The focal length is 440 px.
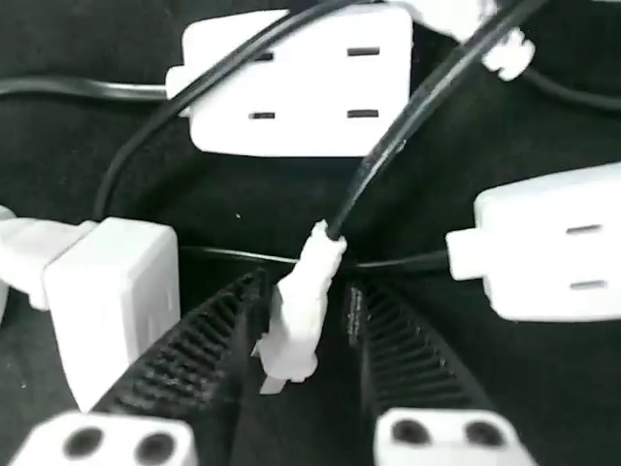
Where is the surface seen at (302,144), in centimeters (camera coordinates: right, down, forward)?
(-0.1, -2.0, 10.5)

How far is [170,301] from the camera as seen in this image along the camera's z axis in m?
0.122

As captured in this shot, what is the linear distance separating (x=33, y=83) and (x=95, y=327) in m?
0.075

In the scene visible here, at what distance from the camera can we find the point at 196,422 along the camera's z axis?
0.081m

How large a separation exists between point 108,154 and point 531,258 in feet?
0.378

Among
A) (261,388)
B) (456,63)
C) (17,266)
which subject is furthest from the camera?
(261,388)

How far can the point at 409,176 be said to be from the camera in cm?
11.4

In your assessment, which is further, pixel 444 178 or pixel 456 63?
pixel 444 178

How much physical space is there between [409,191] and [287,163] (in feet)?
0.110

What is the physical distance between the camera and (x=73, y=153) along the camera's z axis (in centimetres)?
13.1

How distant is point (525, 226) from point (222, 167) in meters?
0.078

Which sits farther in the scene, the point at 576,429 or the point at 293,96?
the point at 576,429

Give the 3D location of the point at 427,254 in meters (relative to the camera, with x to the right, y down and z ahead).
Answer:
(0.033, 0.008, 0.117)

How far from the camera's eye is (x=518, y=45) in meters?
0.095

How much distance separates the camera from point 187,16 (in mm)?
114

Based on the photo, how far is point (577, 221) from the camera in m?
0.093

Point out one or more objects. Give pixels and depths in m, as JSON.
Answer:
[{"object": "white block", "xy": [116, 291], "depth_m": 0.101}, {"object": "white double outlet socket", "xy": [301, 83], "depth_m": 0.101}, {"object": "small white two-prong plug", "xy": [299, 303], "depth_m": 0.114}]

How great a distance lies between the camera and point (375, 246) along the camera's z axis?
121 millimetres
